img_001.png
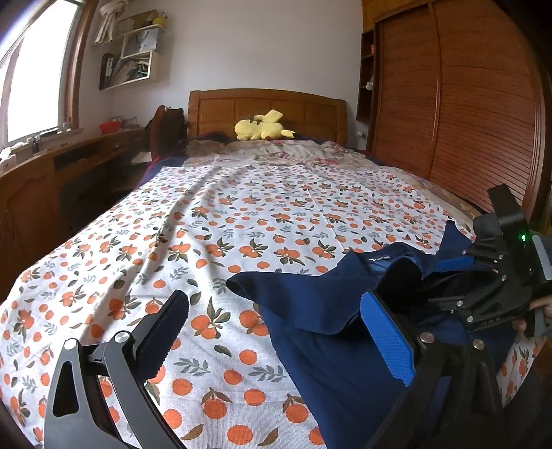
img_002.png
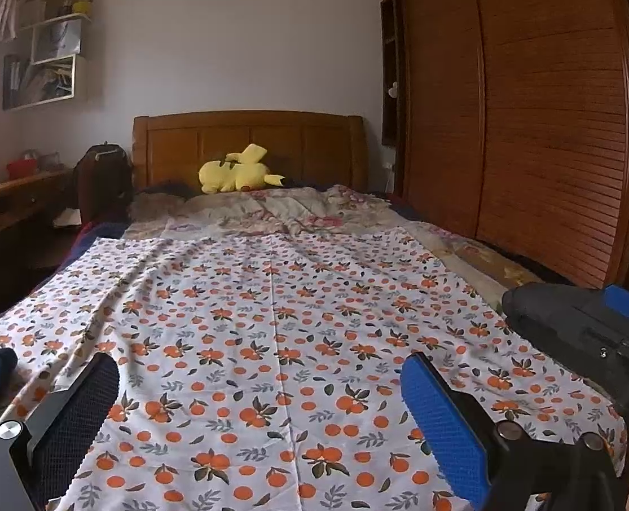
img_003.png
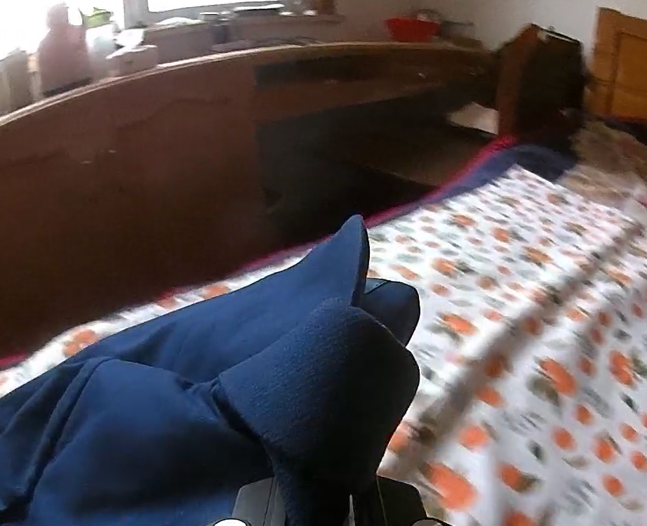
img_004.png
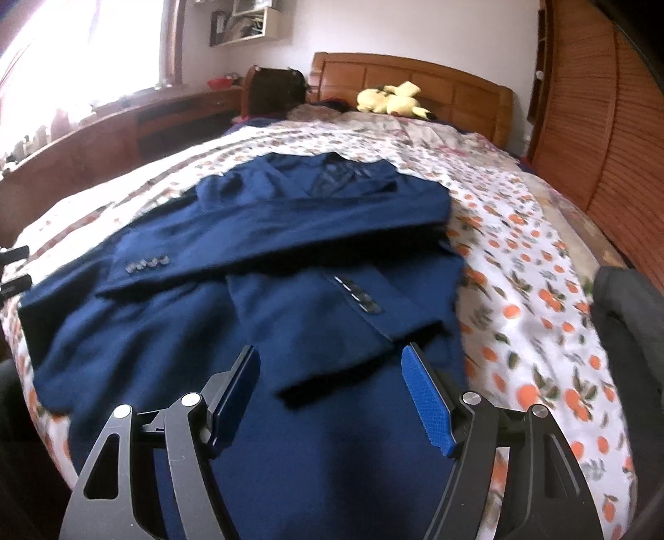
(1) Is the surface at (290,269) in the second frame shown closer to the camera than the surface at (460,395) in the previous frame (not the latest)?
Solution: no
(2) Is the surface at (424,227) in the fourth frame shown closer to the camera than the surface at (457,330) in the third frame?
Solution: yes
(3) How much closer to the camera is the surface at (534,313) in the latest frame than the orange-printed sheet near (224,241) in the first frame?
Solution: 18.2 centimetres
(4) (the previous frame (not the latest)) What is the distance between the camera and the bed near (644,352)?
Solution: approximately 38.1 centimetres
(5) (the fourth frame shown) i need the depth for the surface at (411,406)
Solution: approximately 13.5 centimetres
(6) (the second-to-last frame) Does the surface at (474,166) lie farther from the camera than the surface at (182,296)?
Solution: yes
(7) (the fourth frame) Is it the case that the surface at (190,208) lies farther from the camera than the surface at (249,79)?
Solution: no
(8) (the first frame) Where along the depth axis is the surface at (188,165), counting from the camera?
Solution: approximately 103.6 centimetres
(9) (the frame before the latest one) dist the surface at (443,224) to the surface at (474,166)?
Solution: approximately 34.1 centimetres
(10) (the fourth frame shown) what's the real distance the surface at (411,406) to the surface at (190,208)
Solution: approximately 40.1 centimetres
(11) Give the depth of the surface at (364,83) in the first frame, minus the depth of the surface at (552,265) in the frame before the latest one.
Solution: 107.9 centimetres
